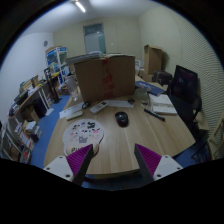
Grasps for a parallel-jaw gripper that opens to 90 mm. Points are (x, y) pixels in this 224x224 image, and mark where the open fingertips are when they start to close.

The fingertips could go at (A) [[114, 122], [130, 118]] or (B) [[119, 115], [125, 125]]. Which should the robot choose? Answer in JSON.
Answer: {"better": "A", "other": "finger_hits_object"}

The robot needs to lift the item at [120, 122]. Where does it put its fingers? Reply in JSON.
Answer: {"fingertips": [[114, 121], [129, 117]]}

